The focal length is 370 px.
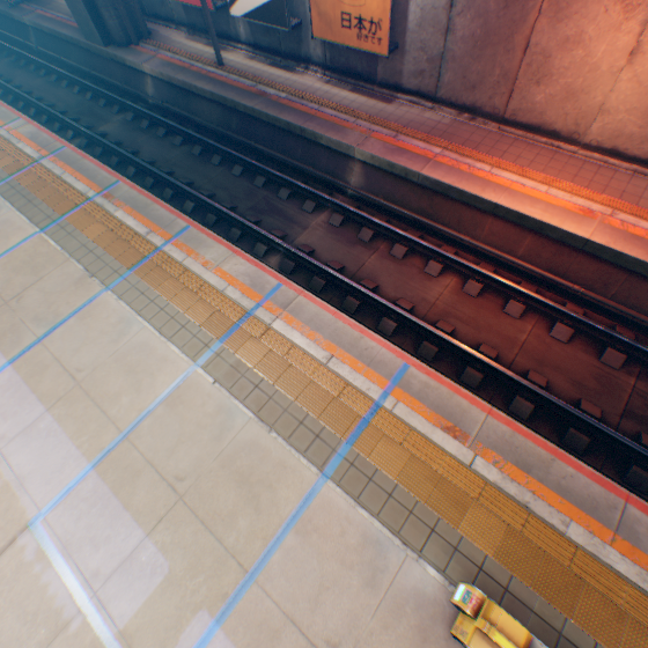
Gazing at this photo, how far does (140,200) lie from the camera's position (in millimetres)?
9448

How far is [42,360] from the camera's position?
7130 mm

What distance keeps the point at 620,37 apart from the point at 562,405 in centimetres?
736

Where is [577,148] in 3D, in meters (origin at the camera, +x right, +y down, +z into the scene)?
(6.27, -4.34, 8.99)

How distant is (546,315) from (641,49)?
18.1 feet

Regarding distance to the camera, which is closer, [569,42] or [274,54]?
[569,42]

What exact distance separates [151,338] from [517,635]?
683 cm

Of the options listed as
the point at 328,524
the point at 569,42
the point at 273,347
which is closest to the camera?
the point at 328,524

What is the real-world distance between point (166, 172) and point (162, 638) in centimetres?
1164

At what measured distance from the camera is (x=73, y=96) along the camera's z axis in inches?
601

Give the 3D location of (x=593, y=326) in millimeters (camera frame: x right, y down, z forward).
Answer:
(5533, 45, 7670)

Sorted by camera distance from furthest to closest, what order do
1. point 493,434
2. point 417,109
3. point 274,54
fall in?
point 274,54 → point 417,109 → point 493,434

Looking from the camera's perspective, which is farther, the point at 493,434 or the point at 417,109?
the point at 417,109

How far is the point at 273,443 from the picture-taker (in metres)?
6.01

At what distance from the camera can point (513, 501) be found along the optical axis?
17.6 feet

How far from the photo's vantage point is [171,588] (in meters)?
5.14

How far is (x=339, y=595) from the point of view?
4.97m

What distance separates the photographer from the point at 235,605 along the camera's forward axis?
16.4ft

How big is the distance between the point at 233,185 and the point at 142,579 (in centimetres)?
997

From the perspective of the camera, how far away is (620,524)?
16.9ft

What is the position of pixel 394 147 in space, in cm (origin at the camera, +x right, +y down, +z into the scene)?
(189, -479, 981)

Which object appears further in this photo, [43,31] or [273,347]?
[43,31]

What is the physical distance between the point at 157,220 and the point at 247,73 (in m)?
7.30
